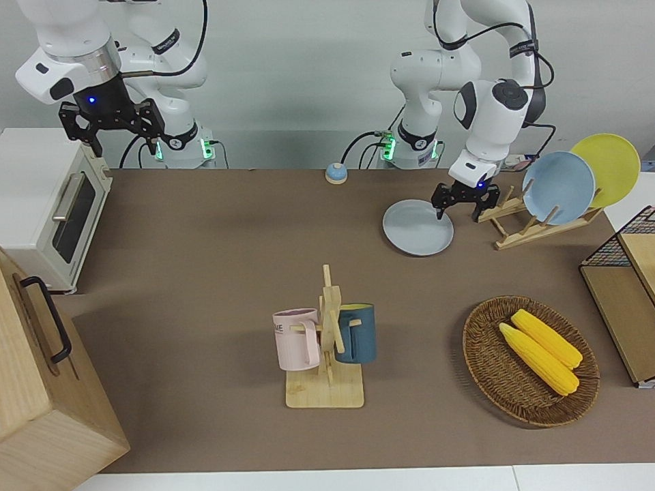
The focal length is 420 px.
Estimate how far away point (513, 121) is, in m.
0.80
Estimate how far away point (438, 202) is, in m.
1.01
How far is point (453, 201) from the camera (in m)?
1.00
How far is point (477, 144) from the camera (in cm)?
86.6
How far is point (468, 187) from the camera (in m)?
0.94
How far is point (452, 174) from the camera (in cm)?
89.6
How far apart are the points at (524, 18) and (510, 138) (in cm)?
25.8
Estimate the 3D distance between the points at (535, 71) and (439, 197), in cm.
32.2
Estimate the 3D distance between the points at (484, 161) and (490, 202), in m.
0.17
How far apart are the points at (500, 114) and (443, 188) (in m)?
0.22
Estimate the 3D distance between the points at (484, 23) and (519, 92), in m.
0.21
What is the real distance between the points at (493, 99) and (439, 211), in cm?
30.9
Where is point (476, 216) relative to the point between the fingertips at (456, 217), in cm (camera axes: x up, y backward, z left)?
0.0, 1.8, -4.5
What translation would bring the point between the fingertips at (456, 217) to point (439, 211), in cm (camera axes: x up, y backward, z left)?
1.3, 2.8, 5.3
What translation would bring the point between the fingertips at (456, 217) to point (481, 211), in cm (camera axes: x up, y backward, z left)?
1.3, 3.2, -5.1
